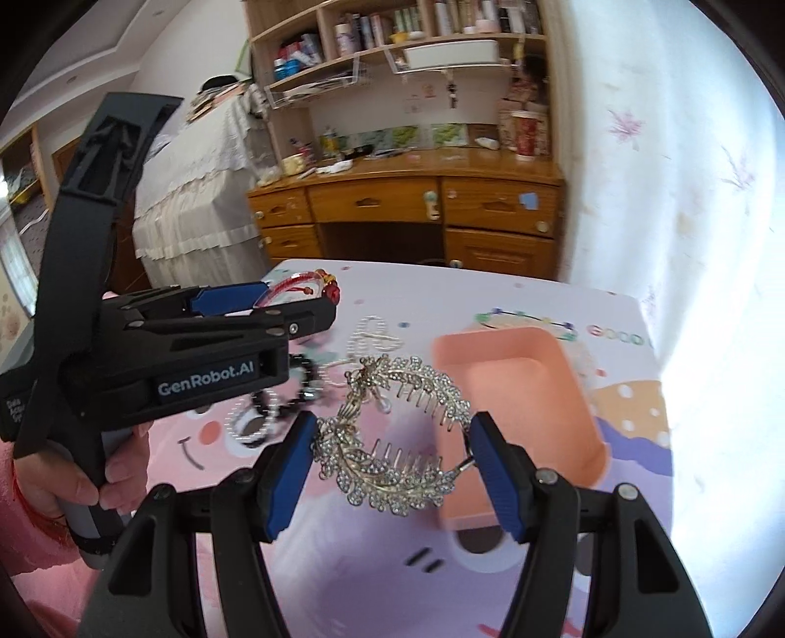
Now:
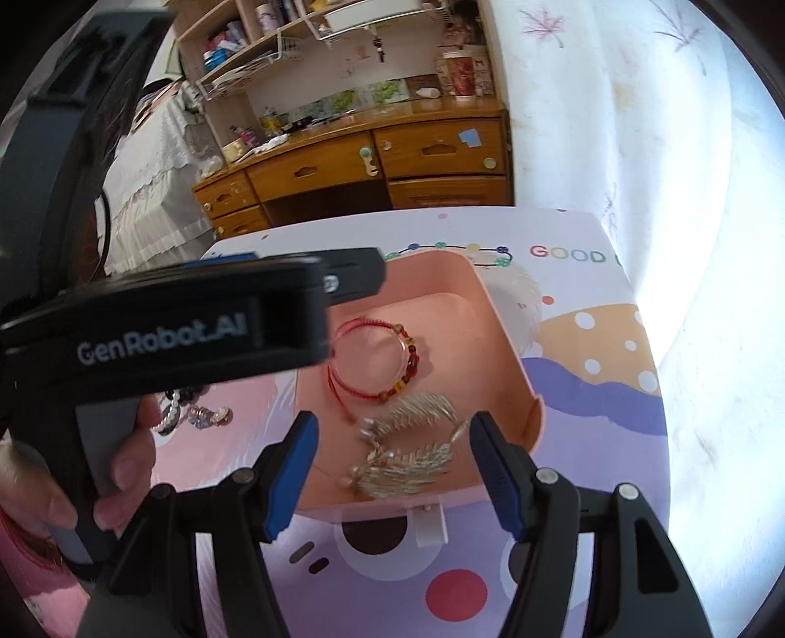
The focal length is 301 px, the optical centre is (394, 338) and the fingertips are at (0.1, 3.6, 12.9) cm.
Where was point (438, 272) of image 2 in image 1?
[524, 341]
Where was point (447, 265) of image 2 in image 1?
[533, 337]
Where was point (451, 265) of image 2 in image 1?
[536, 338]
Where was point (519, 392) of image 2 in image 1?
[587, 441]
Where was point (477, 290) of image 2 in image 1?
[559, 363]
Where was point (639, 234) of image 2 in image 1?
[672, 328]
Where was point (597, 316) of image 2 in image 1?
[633, 388]
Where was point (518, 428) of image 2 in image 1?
[579, 465]
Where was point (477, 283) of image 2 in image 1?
[561, 359]
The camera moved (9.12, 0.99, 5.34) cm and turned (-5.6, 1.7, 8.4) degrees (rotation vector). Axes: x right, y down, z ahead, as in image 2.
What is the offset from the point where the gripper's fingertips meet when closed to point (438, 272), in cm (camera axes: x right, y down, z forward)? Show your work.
Match in image 1: (524, 341)
Lens distortion: too large to triangulate
Depth by eye ≈ 23.9 cm
Right of the camera ≈ 3.6 cm
Down from the camera ≈ -5.4 cm
Offset = (right, down, depth) − fingertips = (3.6, -5.4, 23.9) − (0.1, 3.6, 12.9) = (3.5, -9.0, 11.0) cm
Is that point where the fingertips would close? no
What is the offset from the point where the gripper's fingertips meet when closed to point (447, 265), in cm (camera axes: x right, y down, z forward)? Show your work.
Match in image 1: (533, 337)
Lens distortion: too large to triangulate
Depth by eye ≈ 23.0 cm
Right of the camera ≈ 4.2 cm
Down from the camera ≈ -5.8 cm
Offset = (right, down, depth) − fingertips = (4.2, -5.8, 23.0) − (0.1, 3.6, 12.9) = (4.1, -9.4, 10.1) cm
Is that point where the fingertips would close? no
